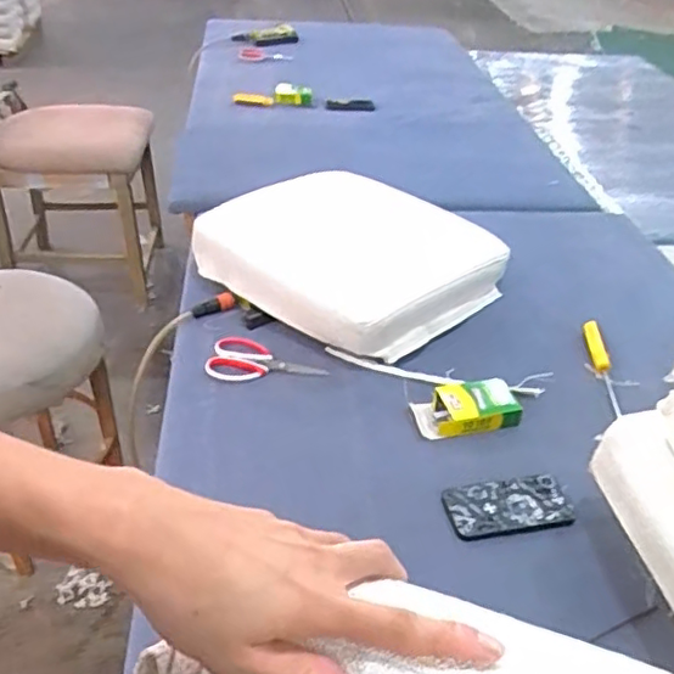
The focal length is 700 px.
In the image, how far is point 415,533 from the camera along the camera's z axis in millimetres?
874

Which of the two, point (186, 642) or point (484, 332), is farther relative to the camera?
point (484, 332)

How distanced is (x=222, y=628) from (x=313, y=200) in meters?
1.23

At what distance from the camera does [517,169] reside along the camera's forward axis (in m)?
1.90

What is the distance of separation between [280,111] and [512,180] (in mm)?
735

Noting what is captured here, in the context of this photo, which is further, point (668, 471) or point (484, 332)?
point (484, 332)

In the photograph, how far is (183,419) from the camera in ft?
3.55

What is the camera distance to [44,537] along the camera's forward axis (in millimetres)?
304

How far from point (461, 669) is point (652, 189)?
2.12 m

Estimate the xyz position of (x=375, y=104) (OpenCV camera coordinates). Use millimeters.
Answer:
(122, -743, 2230)

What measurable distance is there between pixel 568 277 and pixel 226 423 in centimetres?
81.1

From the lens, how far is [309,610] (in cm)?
33.1

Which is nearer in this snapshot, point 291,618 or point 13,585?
point 291,618

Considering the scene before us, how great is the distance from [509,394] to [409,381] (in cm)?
15.6

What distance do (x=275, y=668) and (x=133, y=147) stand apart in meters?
2.46

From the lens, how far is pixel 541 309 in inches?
52.71

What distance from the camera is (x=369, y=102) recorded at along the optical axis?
2.23 meters

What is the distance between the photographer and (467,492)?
0.92 m

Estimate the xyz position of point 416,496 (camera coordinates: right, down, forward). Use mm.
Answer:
(106, 212, 927)

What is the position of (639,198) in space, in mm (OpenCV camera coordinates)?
(892, -407, 2063)

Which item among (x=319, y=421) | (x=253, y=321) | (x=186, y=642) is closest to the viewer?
(x=186, y=642)

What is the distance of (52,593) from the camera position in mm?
1600

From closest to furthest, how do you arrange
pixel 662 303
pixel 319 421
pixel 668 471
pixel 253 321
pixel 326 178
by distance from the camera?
pixel 668 471 → pixel 319 421 → pixel 253 321 → pixel 662 303 → pixel 326 178
